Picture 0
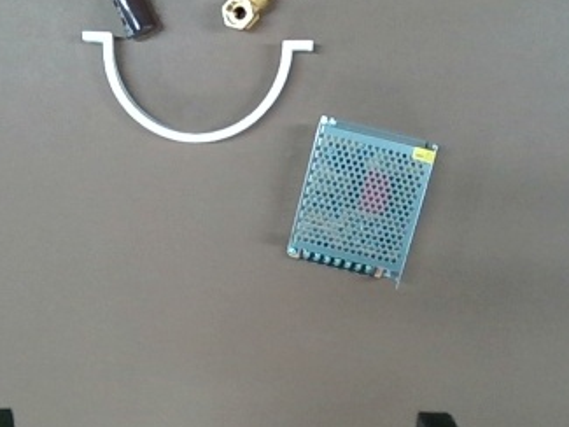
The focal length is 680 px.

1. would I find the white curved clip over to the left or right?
Left
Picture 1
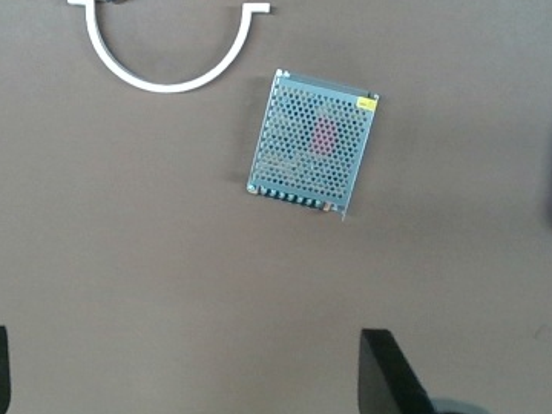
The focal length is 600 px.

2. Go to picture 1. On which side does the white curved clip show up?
Left
